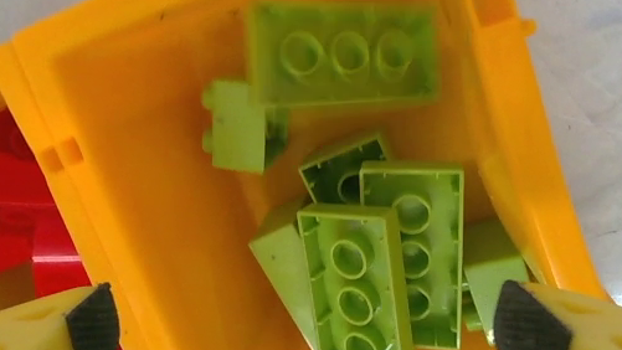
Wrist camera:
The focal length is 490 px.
**Question:** Horizontal alignment with the lime green lego @ (x=350, y=242) requires moving which way, left or right?
**Answer:** right

**Question:** What side-to-side motion aligns the claw with the small green brick @ (x=332, y=169)? Use centimeters.
**Answer:** 1.1 to the right

**Question:** If the hand keeps moving straight where it points, how far until the fingertips are level with the small green brick @ (x=332, y=169)? Use centimeters.
**Answer:** 8.2

